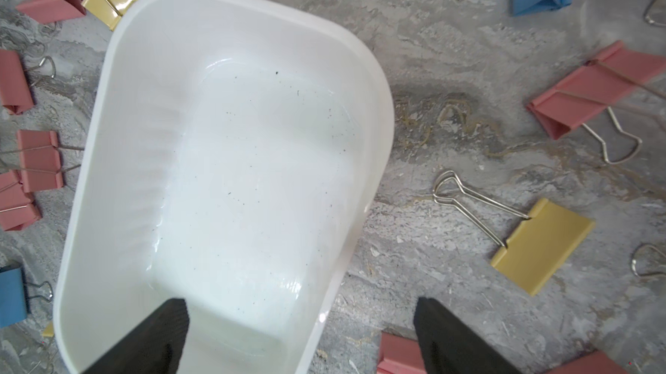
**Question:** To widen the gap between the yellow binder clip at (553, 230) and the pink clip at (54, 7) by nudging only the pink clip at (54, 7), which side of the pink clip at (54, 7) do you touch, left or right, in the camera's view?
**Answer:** Right.

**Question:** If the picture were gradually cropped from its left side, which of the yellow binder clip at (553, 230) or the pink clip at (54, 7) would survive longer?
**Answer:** The yellow binder clip.

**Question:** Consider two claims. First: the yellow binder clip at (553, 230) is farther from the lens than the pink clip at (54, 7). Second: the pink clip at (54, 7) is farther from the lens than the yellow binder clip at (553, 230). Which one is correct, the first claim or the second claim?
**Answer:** The second claim.

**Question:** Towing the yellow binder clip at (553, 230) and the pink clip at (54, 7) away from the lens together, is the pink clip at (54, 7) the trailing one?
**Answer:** No.

